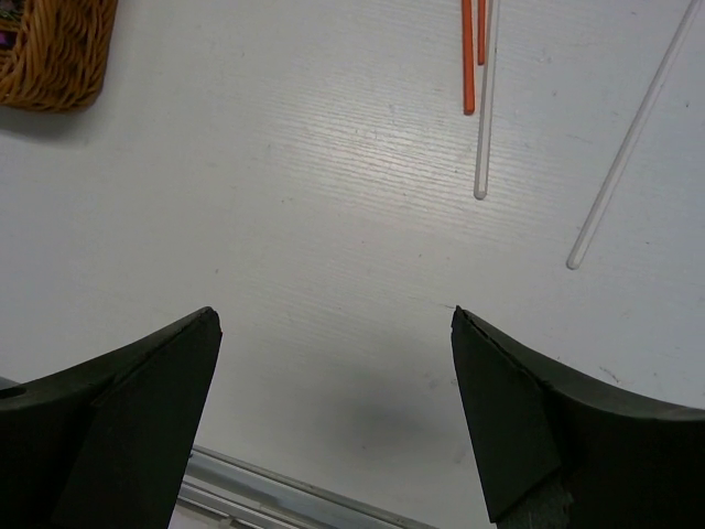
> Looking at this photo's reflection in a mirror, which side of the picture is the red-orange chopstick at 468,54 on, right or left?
Left.
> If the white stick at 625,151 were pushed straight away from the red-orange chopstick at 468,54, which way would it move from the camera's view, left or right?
Right.
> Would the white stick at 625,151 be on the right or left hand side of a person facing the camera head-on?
Left.
